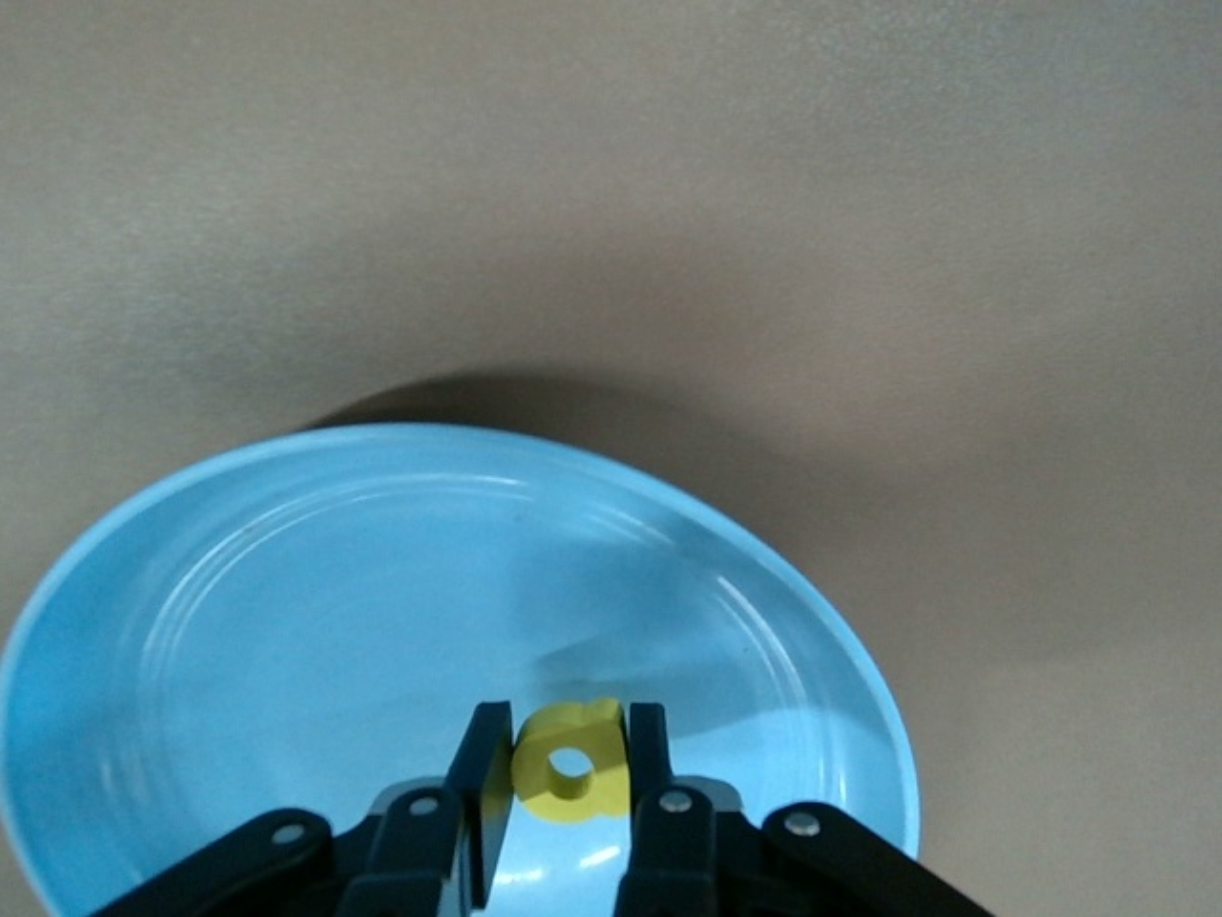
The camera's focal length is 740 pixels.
<question>Teleop here, how wide is the yellow round-bowled letter so I can set the jaws?
1: 2.3 centimetres 2: 0.7 centimetres 3: 1.3 centimetres 4: 4.2 centimetres</question>
<answer>1</answer>
<question>Tell me which of the yellow round-bowled letter and the blue plate sits nearer to the lens.
1: the yellow round-bowled letter 2: the blue plate</question>
<answer>1</answer>
